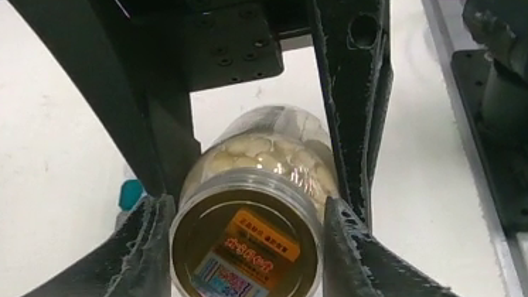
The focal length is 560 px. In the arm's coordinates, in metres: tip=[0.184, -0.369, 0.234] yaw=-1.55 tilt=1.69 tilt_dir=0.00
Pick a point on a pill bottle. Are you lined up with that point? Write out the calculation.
Pill bottle: at (249, 217)
Where the gripper would land if lowered straight down: (252, 212)
Offset right in the image ≈ 0.001 m
Offset up in the image ≈ -0.009 m
Image right, in the arm's axes = (cos(yaw), sin(yaw)) = (cos(-1.55), sin(-1.55)) = (0.021, -1.000)
Image up, in the arm's axes = (-sin(yaw), cos(yaw)) = (1.000, 0.021)
Move = offset right * image right + offset up * image up = 0.001 * (0.021, -1.000) + (-0.009) * (1.000, 0.021) = (-0.009, -0.001) m
Goal = tip + move = (0.184, -0.369) + (-0.009, -0.001) = (0.175, -0.370) m
Distance to move = sqrt((-0.009)^2 + (-0.001)^2) = 0.009 m
Lined up (within 0.02 m)? 0.009 < 0.02, so yes
